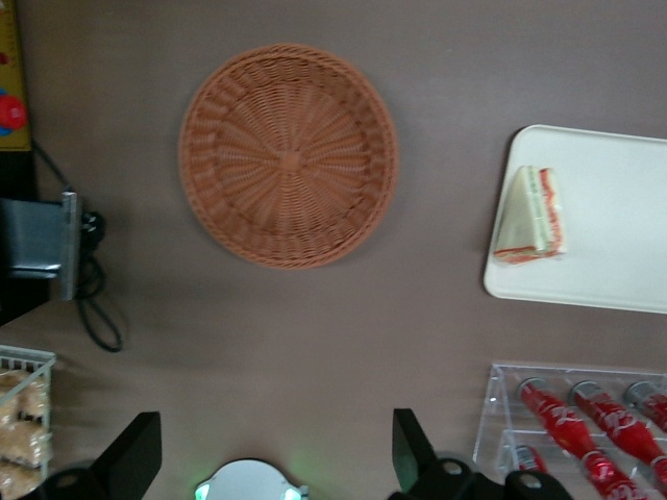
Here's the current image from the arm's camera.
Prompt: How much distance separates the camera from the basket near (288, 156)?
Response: 583 mm

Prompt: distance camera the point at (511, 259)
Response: 610 mm

